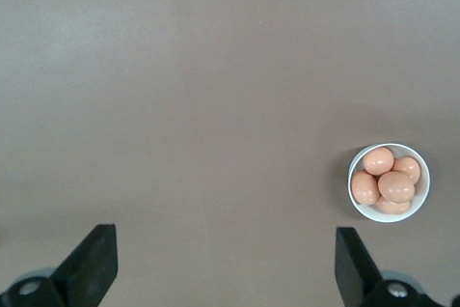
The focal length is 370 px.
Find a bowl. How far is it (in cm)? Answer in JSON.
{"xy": [372, 212], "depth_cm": 54.5}
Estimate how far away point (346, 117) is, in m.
0.57
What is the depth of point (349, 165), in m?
0.58
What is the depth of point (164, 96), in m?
0.57
